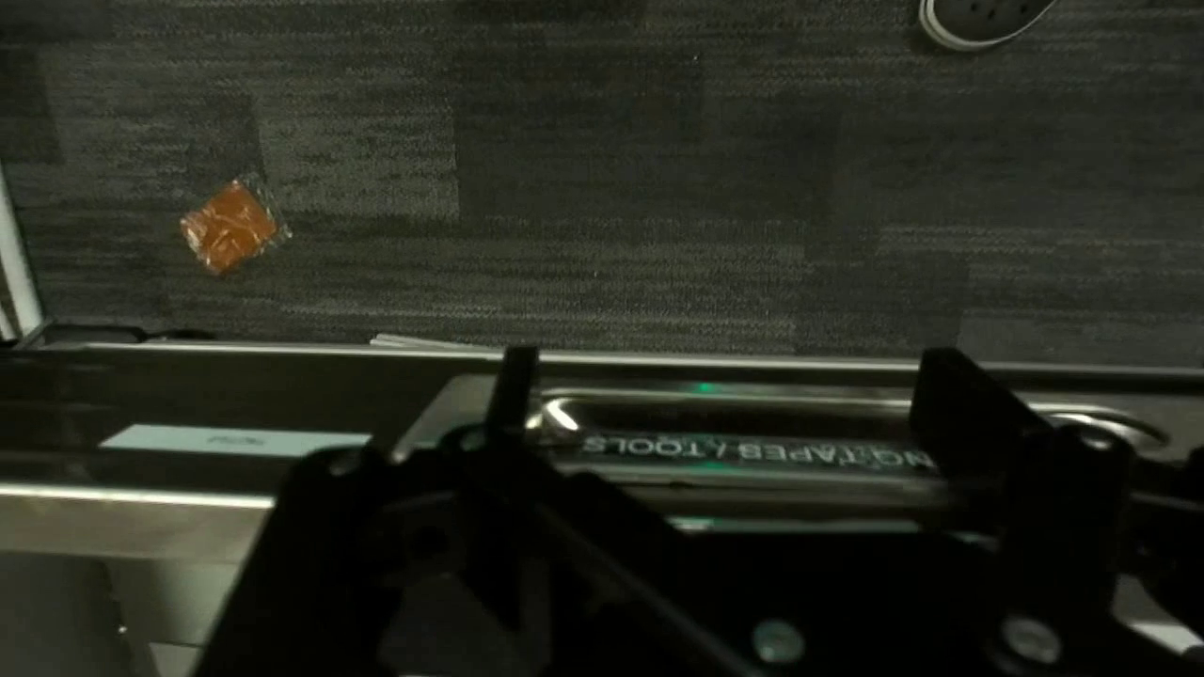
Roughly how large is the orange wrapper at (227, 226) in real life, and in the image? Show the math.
Physical span: about 11.9 cm
Opposite edges: (208, 200), (250, 258)
Span in pixels = sqrt((250 - 208)^2 + (258 - 200)^2) = 72 px
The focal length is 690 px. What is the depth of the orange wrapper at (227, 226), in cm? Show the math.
Distance = focal length * physical span / span in pixels = 690 * 11.9 / 72 = 114.0 cm
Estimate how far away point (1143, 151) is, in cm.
100.9
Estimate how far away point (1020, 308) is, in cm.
109.6
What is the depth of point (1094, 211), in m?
1.040
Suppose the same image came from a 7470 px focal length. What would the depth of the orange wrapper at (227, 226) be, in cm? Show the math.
Distance = focal length * physical span / span in pixels = 7470 * 11.9 / 72 = 1234.6 cm
